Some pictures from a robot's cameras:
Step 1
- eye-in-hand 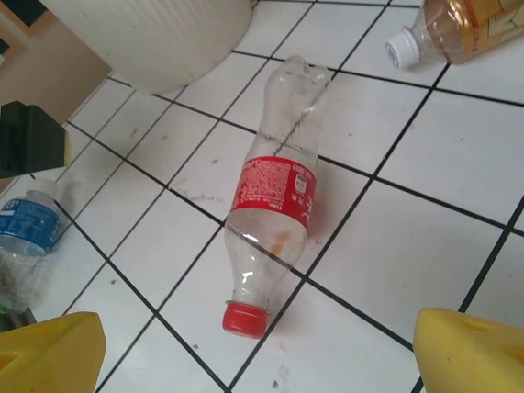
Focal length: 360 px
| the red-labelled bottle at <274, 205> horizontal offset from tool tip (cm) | right 1.4 |
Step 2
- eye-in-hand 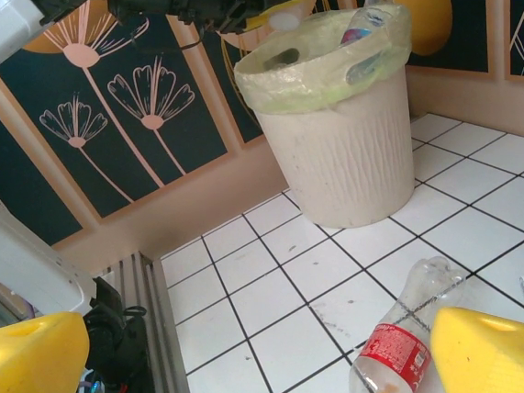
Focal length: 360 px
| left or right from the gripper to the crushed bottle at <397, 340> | right |
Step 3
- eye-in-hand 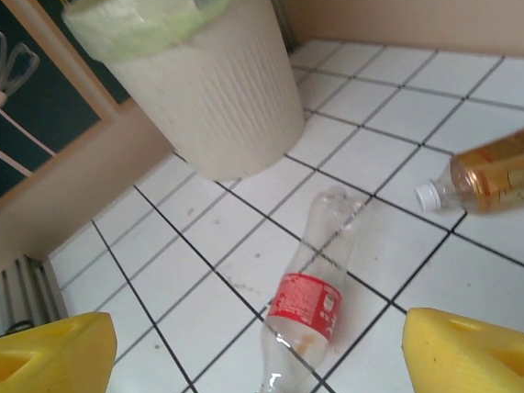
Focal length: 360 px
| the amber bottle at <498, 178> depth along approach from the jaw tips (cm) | 23.6 |
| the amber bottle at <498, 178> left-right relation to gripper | right |
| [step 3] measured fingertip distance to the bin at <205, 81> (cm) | 39.7 |
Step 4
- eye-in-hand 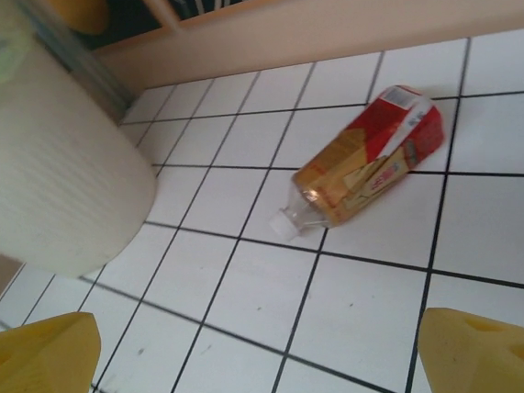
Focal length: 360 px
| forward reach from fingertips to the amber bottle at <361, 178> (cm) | 22.6 |
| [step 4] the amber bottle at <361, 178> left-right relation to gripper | right |
